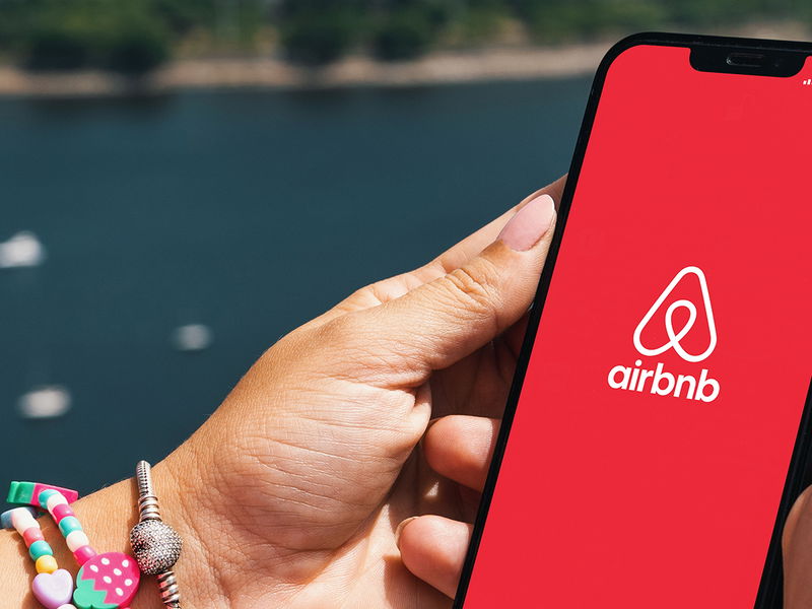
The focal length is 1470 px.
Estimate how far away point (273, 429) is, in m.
0.33
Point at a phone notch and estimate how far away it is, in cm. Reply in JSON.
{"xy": [747, 60], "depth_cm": 31.9}
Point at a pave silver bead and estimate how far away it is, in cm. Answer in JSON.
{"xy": [155, 546], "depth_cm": 32.0}
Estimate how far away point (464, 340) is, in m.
0.33
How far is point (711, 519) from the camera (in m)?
0.30
